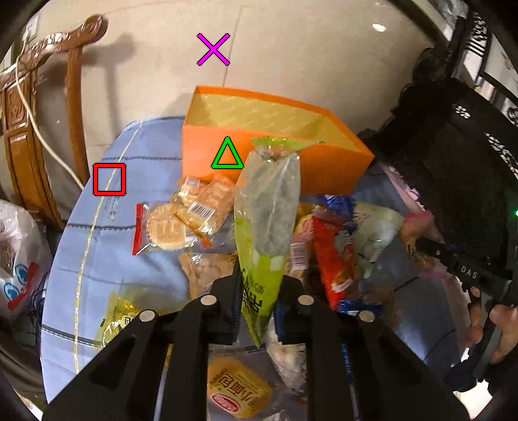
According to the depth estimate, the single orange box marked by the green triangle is 26.6 cm from the camera.
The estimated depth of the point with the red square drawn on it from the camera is 28.7 cm.
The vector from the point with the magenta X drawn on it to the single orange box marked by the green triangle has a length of 29.5 cm.
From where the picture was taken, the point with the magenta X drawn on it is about 32.8 cm away.
